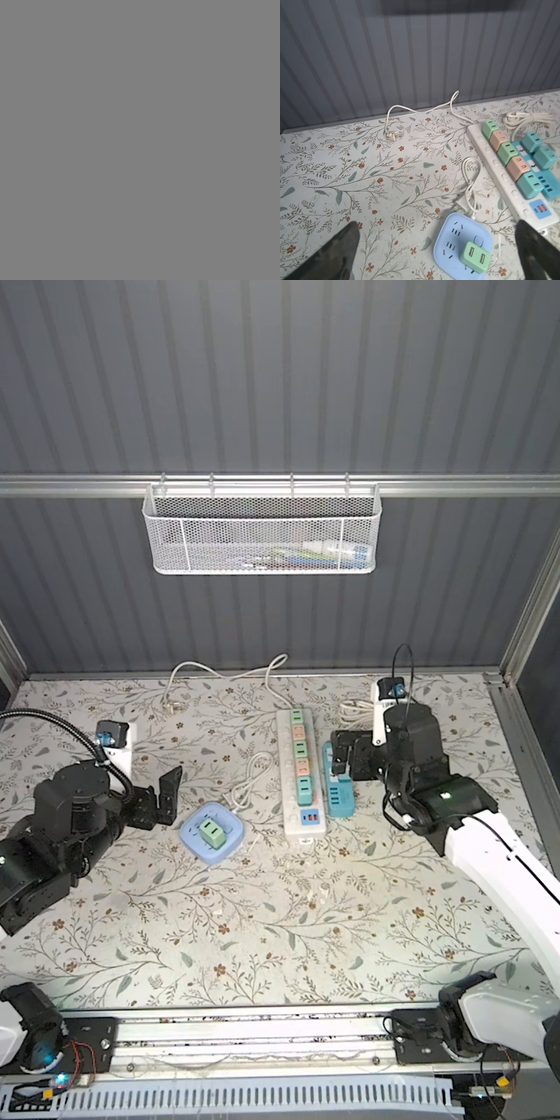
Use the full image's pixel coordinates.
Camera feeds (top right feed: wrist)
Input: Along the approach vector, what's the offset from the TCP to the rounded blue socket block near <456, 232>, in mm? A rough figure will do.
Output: 139
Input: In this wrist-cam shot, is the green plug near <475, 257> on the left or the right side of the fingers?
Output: right
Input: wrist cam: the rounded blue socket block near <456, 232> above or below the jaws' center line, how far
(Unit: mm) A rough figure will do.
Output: down by 204
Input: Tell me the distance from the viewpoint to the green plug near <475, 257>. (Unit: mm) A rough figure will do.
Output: 248
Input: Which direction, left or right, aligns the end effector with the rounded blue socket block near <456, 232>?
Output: right
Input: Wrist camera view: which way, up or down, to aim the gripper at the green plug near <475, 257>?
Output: down
